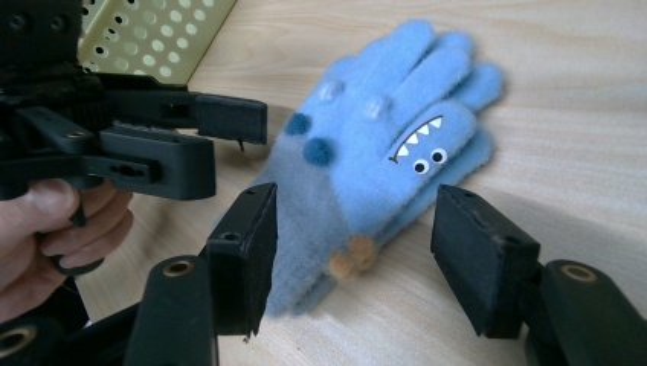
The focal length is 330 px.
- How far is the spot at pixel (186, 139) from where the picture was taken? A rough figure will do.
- about 12 cm
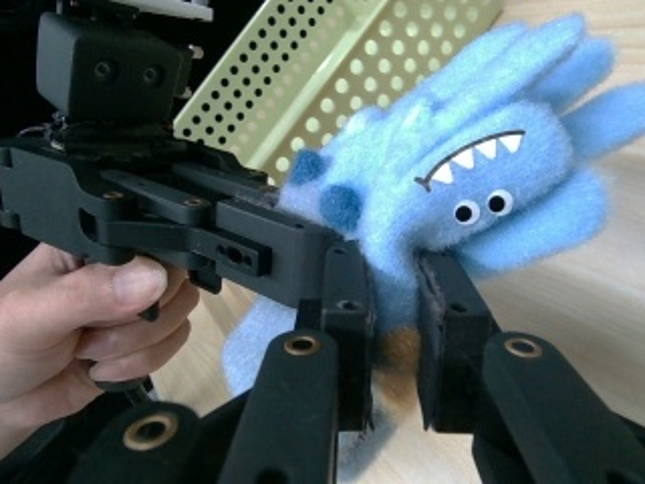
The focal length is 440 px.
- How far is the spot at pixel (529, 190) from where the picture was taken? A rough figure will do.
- about 8 cm
